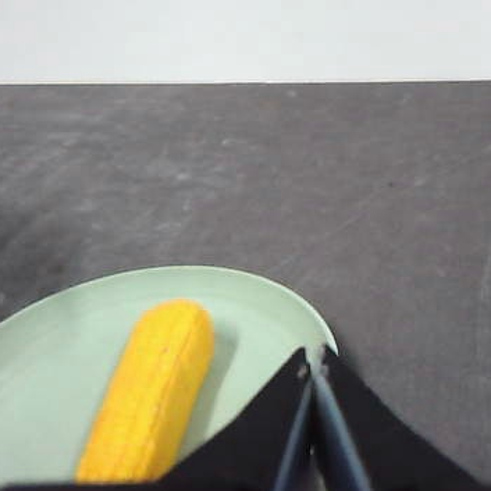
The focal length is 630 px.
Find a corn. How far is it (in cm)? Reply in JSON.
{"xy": [152, 390], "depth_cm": 27.9}
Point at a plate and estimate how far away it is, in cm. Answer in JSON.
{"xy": [13, 397], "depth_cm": 32.9}
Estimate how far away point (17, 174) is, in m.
0.597
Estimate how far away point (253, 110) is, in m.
0.714
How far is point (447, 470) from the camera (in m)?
0.084
